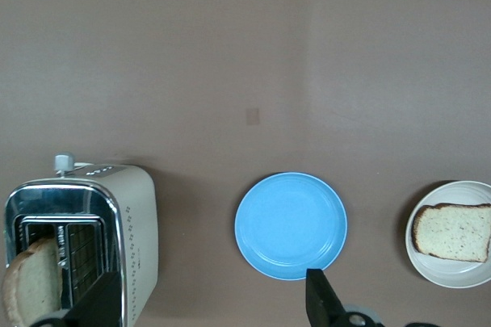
Does the blue plate located at [291, 224] lie on the left-hand or right-hand side of the gripper? right
Is the toaster located at [97, 208] to the gripper's left or to its right? left
How far is the toaster located at [97, 208] beyond where the jaws currently end, along the gripper axis? 22.5 centimeters
Would the hand remain short of the blue plate located at [291, 224] following a 90 centimeters forward move along its axis? nope
